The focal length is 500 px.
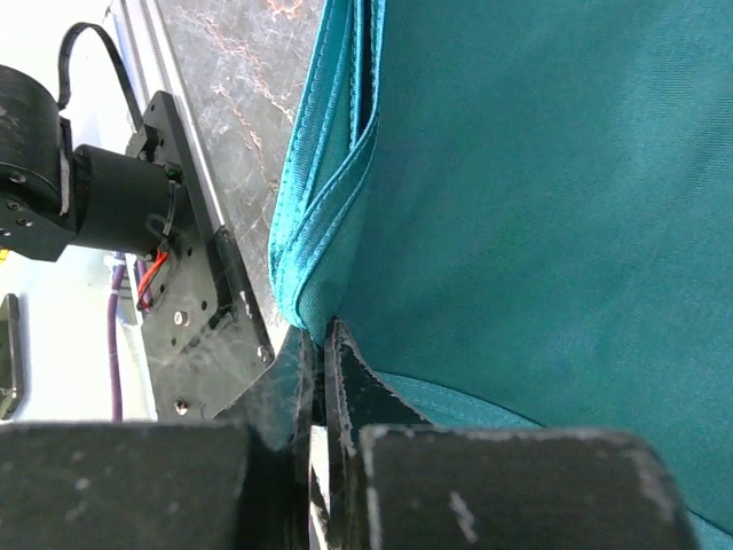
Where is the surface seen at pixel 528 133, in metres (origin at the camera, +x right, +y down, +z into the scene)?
(0.055, -0.048, 0.173)

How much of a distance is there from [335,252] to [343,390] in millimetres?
48

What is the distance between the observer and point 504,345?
0.171m

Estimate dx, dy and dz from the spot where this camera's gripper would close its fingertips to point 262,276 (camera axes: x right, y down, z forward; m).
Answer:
(-0.042, -0.016, 0.113)

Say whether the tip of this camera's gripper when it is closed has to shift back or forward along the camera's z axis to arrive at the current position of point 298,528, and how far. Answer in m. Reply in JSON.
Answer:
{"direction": "back", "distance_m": 0.086}

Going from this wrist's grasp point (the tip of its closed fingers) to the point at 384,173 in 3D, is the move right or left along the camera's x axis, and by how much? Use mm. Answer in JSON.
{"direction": "right", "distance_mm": 20}

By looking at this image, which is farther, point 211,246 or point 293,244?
point 211,246

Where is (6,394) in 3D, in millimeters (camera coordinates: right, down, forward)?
(-424, 141, 546)

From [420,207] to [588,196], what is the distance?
0.176 ft

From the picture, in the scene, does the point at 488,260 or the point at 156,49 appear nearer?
the point at 488,260

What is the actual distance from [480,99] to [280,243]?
9.7cm

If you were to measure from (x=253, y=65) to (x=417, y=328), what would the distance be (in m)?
0.205

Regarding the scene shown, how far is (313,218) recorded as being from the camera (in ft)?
0.420

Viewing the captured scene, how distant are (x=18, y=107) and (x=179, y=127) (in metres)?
0.121

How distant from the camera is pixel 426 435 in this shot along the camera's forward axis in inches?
1.33

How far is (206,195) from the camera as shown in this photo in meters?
0.312

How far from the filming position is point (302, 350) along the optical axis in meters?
0.116

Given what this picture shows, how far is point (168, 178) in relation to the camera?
1.024ft

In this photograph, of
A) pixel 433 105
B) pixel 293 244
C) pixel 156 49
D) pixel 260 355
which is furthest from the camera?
pixel 156 49

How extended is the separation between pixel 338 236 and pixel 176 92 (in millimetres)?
296

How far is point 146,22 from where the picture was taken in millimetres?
421

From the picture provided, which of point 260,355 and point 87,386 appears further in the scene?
point 87,386

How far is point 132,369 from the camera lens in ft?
1.153

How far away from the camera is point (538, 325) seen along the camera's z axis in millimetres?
167

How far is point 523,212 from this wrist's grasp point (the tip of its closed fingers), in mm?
80

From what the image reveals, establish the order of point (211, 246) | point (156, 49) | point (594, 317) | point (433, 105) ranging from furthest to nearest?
point (156, 49) > point (211, 246) > point (433, 105) > point (594, 317)

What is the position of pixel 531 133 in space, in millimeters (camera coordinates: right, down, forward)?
(56, -48, 173)
